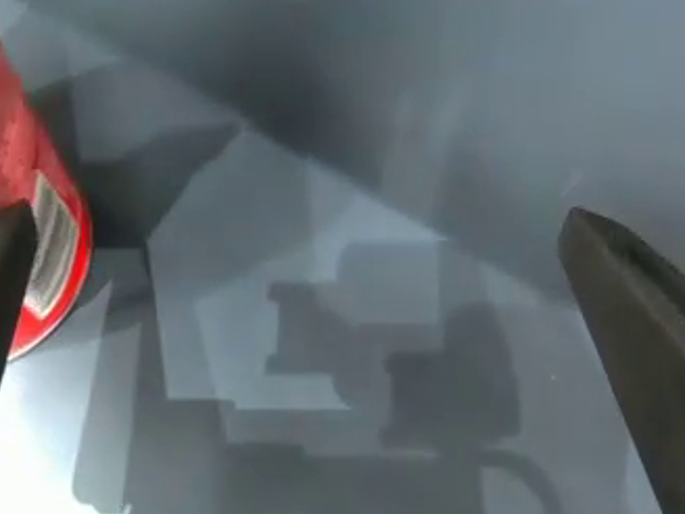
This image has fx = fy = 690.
How much farther than the point at x=40, y=301 is the point at x=143, y=97 from the camera? Use a full sentence. The point at x=143, y=97 is more remote from the camera than the point at x=40, y=301 by 0.055 m.
How far away from the viewer does the point at x=209, y=59 sit? Use a full sentence. The camera is separated from the point at x=209, y=59 by 0.211 m.
Find out if the point at x=159, y=379 is farther than 0.4 m from the camera
(yes/no) No.
For the point at x=627, y=9 and the point at x=224, y=297, how much farther from the camera is the first? Use a full sentence. Measured from the camera, the point at x=627, y=9 sits behind the point at x=224, y=297 by 0.043 m.
Checking: how far is the point at x=667, y=418 from my camera right now? Use a full sentence. The depth at the point at x=667, y=418 is 0.097 m.
